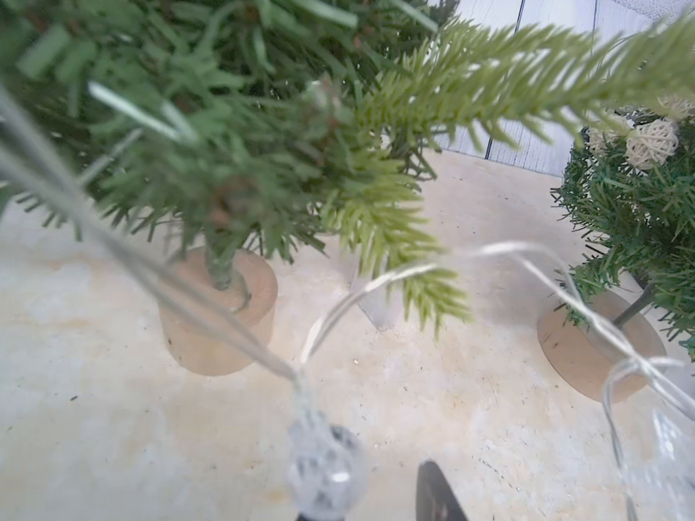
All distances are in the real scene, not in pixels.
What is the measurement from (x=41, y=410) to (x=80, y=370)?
0.026 metres

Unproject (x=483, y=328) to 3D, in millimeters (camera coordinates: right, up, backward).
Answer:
(138, -65, -343)

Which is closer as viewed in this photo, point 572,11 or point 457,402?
point 457,402

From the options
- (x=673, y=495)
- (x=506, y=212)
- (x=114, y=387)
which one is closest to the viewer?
(x=114, y=387)

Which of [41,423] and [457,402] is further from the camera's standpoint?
[457,402]

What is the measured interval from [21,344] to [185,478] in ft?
0.437

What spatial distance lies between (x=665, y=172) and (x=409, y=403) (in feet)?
0.756

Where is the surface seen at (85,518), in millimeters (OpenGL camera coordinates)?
(-134, -124, -185)

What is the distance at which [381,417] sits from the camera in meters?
0.258

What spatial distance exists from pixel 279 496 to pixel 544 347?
280 millimetres

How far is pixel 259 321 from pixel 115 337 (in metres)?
0.102

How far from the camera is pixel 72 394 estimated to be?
8.72 inches

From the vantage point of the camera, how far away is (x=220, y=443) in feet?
0.728

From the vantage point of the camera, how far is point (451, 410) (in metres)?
0.275

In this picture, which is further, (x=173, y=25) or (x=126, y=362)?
(x=126, y=362)

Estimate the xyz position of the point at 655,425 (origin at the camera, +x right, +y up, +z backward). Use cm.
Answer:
(29.9, -14.9, -31.5)

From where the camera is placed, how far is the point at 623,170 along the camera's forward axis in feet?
0.821

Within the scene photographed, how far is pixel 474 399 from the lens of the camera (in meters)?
0.287

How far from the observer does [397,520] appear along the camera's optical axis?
0.215 m

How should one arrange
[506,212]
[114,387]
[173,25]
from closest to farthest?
[173,25] < [114,387] < [506,212]

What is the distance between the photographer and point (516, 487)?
0.246 meters

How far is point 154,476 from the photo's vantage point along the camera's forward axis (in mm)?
203

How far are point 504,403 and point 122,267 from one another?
1.082ft
